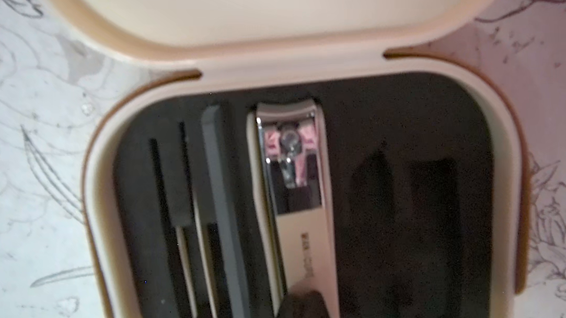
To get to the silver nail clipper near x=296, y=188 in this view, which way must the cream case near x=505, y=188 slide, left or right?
Left.
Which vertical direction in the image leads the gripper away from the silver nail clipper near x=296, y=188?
Down.
